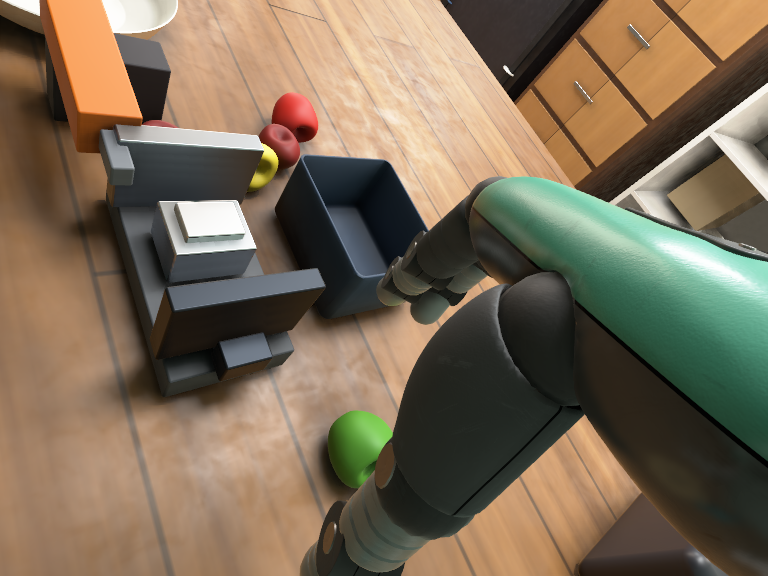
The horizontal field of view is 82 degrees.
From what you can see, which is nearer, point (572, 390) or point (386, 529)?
point (572, 390)

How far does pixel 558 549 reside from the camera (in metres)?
0.489

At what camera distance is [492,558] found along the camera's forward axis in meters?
0.442

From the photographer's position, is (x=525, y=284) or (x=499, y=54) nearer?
(x=525, y=284)

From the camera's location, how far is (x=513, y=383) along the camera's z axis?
0.305ft

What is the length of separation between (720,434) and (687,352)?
12mm

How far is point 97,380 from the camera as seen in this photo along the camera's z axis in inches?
13.69

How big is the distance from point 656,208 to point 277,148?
2369 mm

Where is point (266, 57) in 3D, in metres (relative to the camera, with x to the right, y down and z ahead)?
(-0.184, -0.361, 0.695)

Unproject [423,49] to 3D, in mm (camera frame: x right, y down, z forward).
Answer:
(92, -558, 1037)

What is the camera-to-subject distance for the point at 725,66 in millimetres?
1950

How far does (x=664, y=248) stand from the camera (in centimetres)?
8.2

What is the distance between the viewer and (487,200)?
0.460 feet

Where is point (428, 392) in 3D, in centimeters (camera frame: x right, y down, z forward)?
(1.1, 2.5, 10.6)

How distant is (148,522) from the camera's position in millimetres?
318

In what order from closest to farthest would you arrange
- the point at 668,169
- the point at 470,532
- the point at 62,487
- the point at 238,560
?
the point at 62,487
the point at 238,560
the point at 470,532
the point at 668,169

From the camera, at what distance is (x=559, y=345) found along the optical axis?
0.290 feet

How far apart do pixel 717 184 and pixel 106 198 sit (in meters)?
2.638

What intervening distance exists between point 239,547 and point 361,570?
25.1cm

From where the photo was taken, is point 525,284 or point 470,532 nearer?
point 525,284

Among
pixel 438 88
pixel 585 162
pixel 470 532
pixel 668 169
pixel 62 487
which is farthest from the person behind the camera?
pixel 585 162

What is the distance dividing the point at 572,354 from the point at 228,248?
13.43 inches

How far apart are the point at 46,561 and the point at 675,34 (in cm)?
273.1
